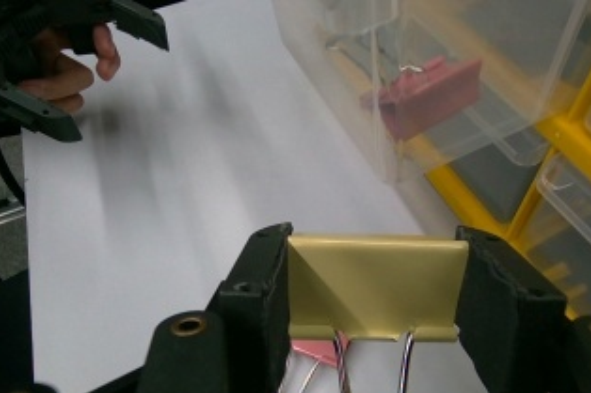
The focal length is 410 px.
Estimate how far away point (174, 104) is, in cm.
38.0
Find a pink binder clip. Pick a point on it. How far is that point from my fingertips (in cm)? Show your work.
Where the fingertips would meet: pixel (365, 249), depth ≈ 11.2 cm
Pink binder clip: pixel (433, 89), depth ≈ 12.4 cm
Forward = object depth − fingertip depth = 12.4 − 11.2 = 1.2 cm
Right of the fingertips ≈ 2.2 cm
Down from the fingertips ≈ -4.8 cm
Distance = √(forward² + right² + down²) = √(1.2² + 2.2² + (-4.8)²) = 5.4 cm
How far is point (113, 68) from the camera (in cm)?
30.6
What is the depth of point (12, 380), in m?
0.329
